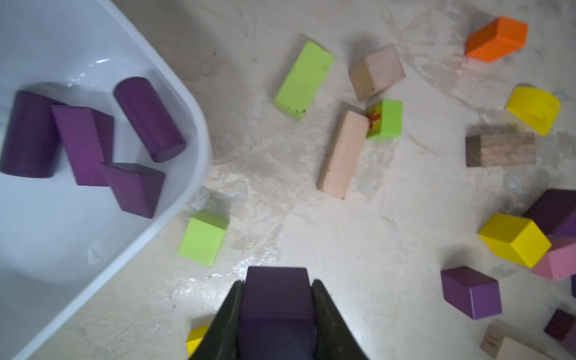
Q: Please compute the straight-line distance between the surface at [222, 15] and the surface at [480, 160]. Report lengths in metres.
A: 0.280m
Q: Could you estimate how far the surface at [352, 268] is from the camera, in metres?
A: 0.200m
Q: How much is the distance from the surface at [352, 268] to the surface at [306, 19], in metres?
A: 0.233m
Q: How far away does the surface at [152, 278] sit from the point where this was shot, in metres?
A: 0.185m
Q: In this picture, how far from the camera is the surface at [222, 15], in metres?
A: 0.190m
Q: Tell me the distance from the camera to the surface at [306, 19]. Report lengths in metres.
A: 0.195m
